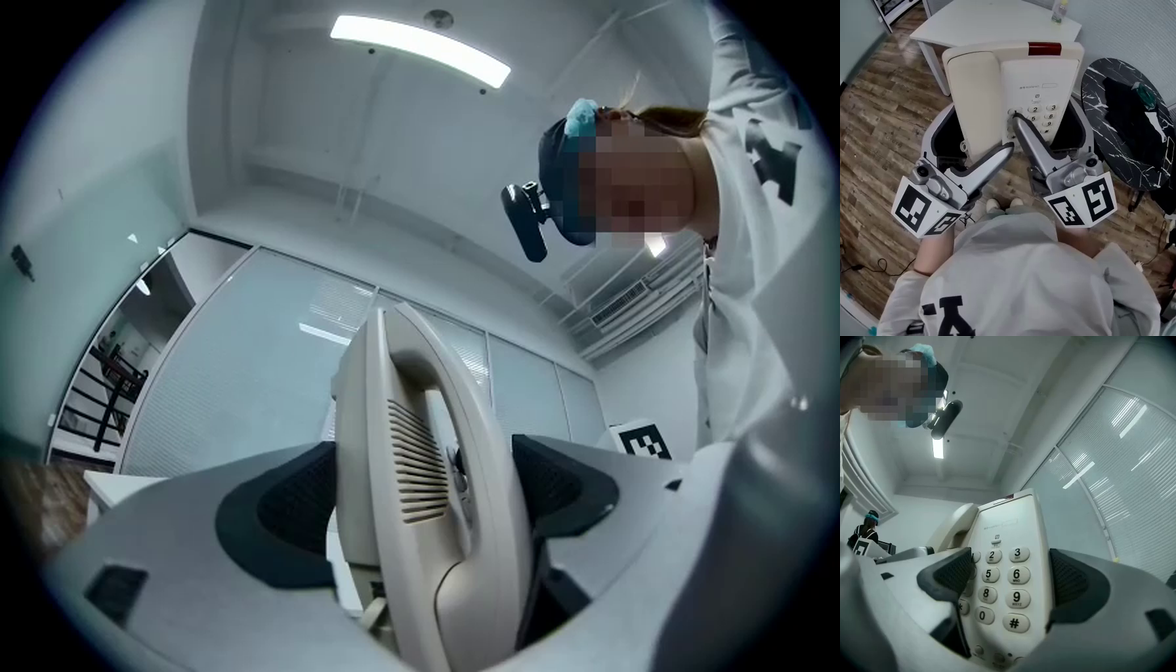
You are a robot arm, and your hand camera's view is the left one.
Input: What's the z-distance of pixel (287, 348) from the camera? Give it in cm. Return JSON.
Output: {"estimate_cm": 100.6}
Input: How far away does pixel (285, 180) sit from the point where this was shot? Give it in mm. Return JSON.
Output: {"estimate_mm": 1642}
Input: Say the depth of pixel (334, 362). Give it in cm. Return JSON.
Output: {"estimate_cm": 109.6}
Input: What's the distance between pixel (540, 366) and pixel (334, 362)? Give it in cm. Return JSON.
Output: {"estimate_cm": 192.1}
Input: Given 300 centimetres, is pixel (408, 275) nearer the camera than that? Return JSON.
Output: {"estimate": true}
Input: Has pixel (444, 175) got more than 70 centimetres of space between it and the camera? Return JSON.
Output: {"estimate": true}
